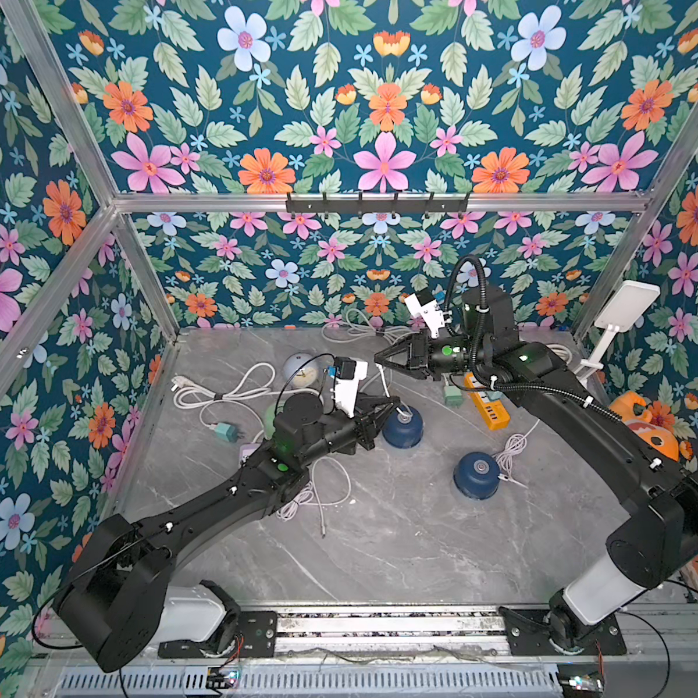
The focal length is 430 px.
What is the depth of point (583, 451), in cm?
51.3
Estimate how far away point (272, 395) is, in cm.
108.5
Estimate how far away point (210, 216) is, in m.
0.990
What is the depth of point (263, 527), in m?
0.876
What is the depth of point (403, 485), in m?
0.936
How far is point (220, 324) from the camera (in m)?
1.250
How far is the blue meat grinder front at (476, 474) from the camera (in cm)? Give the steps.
Endpoints: (476, 450), (476, 499)
Physical size ≈ 9.5 cm
Size in the image = 499 - 450 = 49 px
Depth = focal length * physical size / size in the image = 430 * 9.5 / 49 = 83.4 cm
